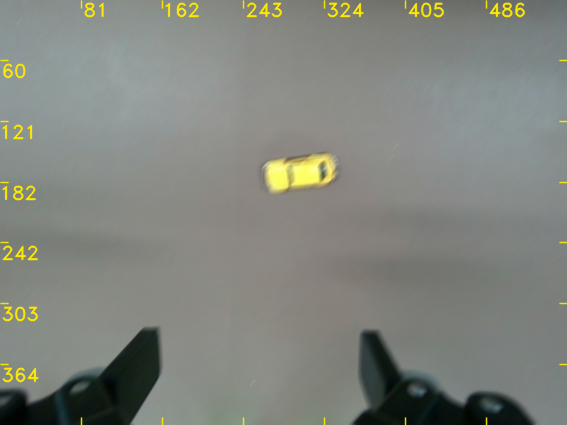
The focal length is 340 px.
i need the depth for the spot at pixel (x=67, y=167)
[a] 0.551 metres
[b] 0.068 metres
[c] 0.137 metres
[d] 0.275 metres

[a]

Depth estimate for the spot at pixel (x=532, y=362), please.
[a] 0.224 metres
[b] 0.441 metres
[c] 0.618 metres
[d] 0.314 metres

[c]

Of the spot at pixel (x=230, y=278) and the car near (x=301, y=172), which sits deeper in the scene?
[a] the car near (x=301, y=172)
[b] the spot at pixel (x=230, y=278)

[b]

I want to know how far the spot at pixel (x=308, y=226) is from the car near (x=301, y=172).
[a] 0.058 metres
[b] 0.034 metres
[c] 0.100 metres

[c]

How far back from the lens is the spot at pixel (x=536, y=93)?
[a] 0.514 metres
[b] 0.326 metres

[a]

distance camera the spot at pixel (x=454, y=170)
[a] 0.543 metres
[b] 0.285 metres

[a]

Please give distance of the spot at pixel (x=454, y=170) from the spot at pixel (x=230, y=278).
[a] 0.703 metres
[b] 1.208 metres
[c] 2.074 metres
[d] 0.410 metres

[d]

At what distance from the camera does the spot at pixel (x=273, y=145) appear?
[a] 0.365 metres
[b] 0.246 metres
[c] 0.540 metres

[c]

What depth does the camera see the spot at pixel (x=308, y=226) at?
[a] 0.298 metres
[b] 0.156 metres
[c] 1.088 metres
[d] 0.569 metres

[d]

